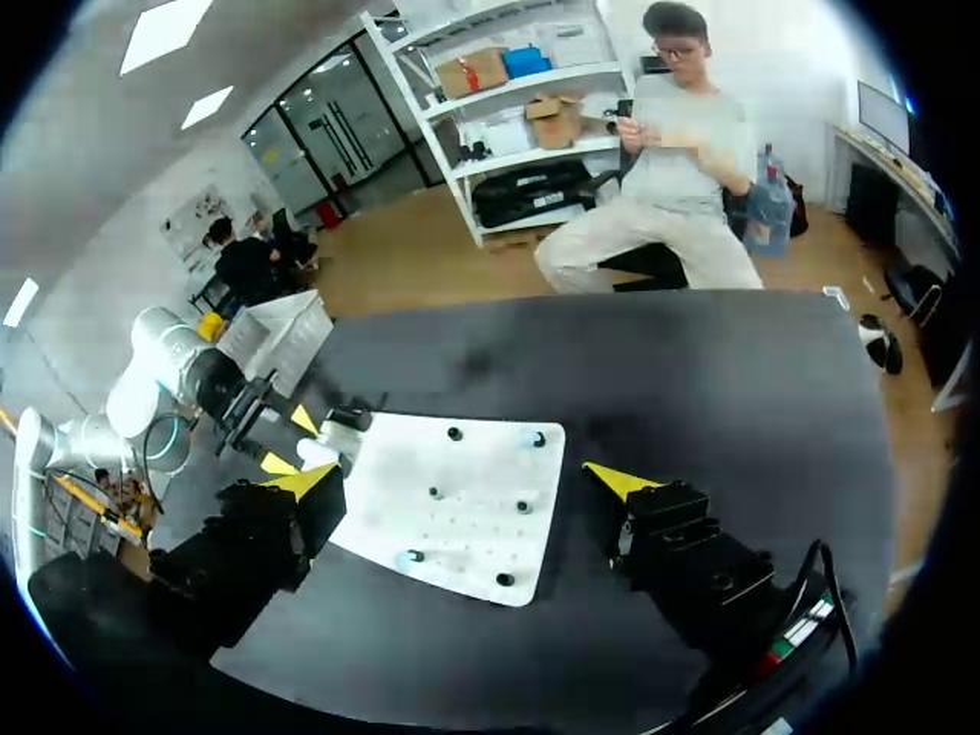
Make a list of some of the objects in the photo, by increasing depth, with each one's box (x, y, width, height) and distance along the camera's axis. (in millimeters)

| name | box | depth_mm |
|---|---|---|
| white perforated board | [331, 413, 234, 193] | 256 |
| white plastic crate | [217, 291, 115, 106] | 463 |
| black chair | [577, 100, 170, 192] | 858 |
| cardboard box | [525, 96, 57, 54] | 1236 |
| white metal shelf | [452, 135, 168, 44] | 1301 |
| white metal shelf | [479, 204, 106, 32] | 1746 |
| black case | [472, 161, 119, 67] | 1802 |
| cardboard box | [484, 225, 73, 28] | 1926 |
| black chair | [273, 208, 44, 58] | 3022 |

